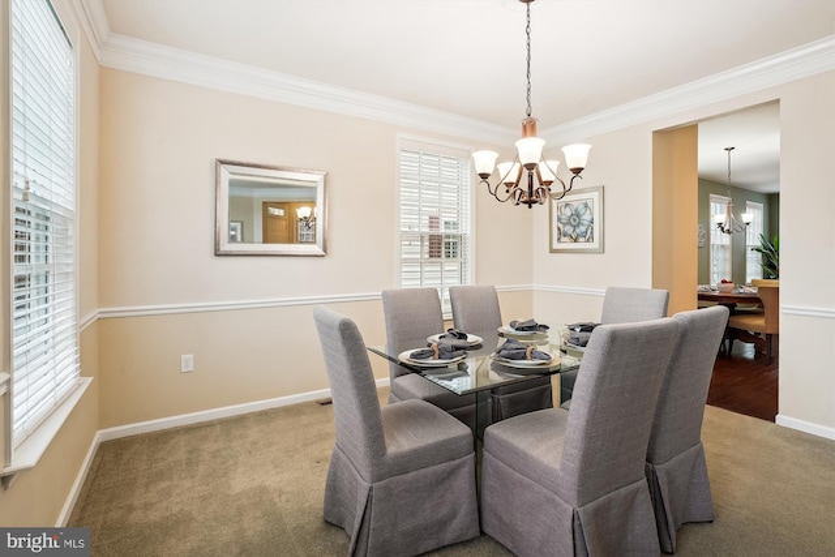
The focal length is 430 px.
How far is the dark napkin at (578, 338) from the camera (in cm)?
230.1
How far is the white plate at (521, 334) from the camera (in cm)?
278.3
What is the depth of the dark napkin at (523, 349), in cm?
201.2
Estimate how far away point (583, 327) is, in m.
2.654
